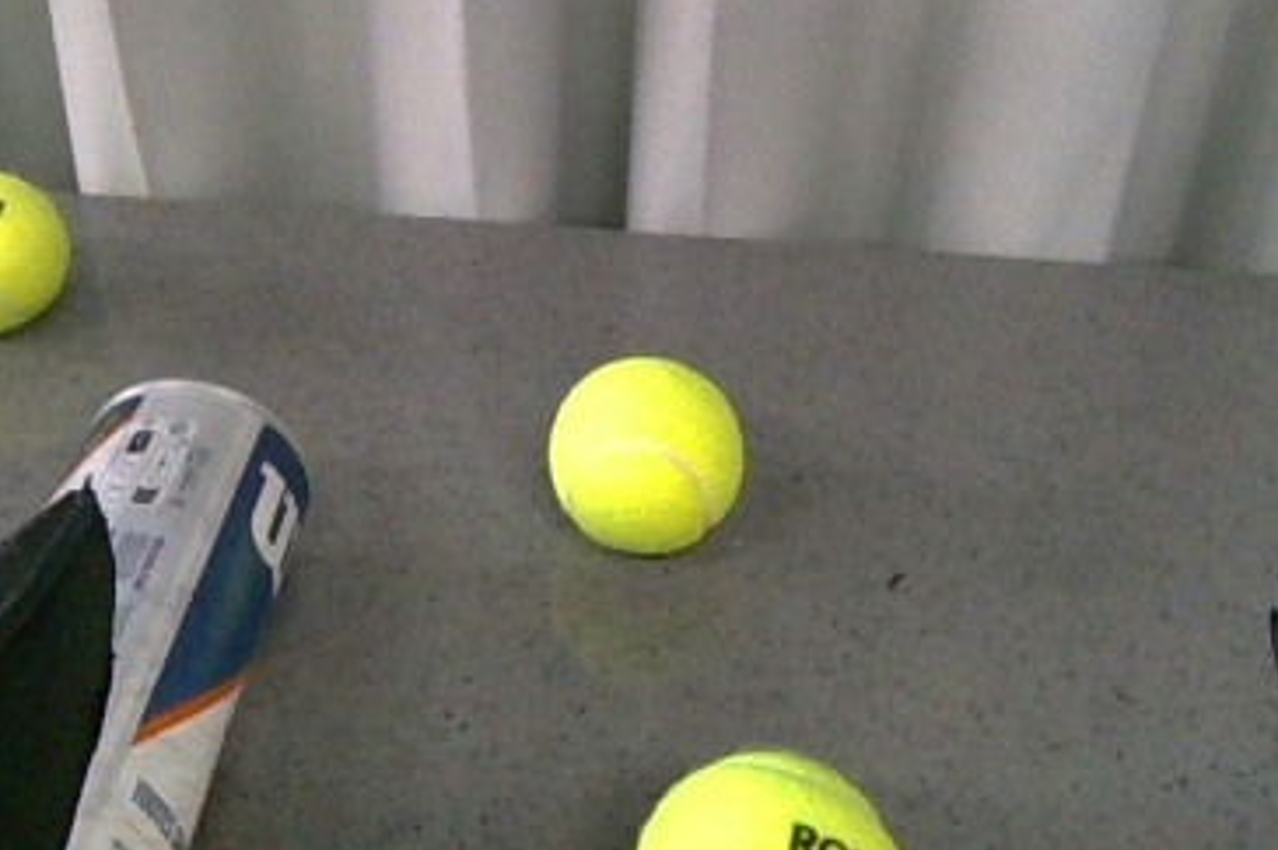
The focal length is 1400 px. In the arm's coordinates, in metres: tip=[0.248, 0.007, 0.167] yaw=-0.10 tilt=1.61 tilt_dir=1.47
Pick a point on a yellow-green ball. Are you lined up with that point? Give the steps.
Yellow-green ball: at (646, 438)
Going straight down, the gripper lands: below the image
Error right in the image ≈ 0.016 m
Error up in the image ≈ 0.293 m
Image right, in the arm's axes = (cos(yaw), sin(yaw)) = (cos(-0.10), sin(-0.10)) = (0.995, -0.100)
Image up, in the arm's axes = (-sin(yaw), cos(yaw)) = (0.100, 0.995)
Move = error right × image right + error up × image up = 0.016 × (0.995, -0.100) + 0.293 × (0.100, 0.995) = (0.045, 0.290) m
New position = tip + move = (0.248, 0.007) + (0.045, 0.290) = (0.293, 0.297) m
Distance to move = √(0.045² + 0.290²) = 0.293 m
Lined up (within 0.02 m)? 0.293 ≥ 0.02, so no
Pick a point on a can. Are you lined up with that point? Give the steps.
Can: at (194, 473)
Going straight down, the gripper lands: below the image
Error right in the image ≈ -0.120 m
Error up in the image ≈ 0.250 m
Image right, in the arm's axes = (cos(yaw), sin(yaw)) = (cos(-0.10), sin(-0.10)) = (0.995, -0.100)
Image up, in the arm's axes = (-sin(yaw), cos(yaw)) = (0.100, 0.995)
Move = error right × image right + error up × image up = -0.120 × (0.995, -0.100) + 0.250 × (0.100, 0.995) = (-0.094, 0.261) m
New position = tip + move = (0.248, 0.007) + (-0.094, 0.261) = (0.154, 0.268) m
Distance to move = √((-0.094)² + 0.261²) = 0.277 m
Lined up (within 0.02 m)? 0.277 ≥ 0.02, so no
